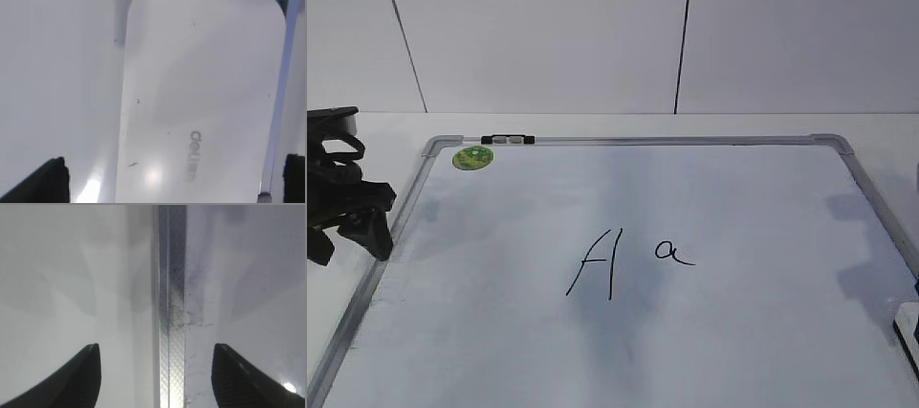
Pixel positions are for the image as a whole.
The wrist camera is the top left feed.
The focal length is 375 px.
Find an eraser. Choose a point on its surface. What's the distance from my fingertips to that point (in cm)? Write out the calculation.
Where the fingertips would meet: pixel (175, 180), depth ≈ 12.1 cm
Eraser: pixel (195, 123), depth ≈ 15.6 cm
Ahead = object depth - fingertip depth = 15.6 - 12.1 = 3.5 cm
Right of the fingertips ≈ 0.8 cm
Down from the fingertips ≈ -1.6 cm
Total distance = sqrt(ahead^2 + right^2 + down^2) = sqrt(3.5^2 + 0.8^2 + (-1.6)^2) = 3.9 cm
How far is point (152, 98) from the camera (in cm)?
15.4
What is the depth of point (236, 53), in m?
0.15
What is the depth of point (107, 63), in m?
0.18
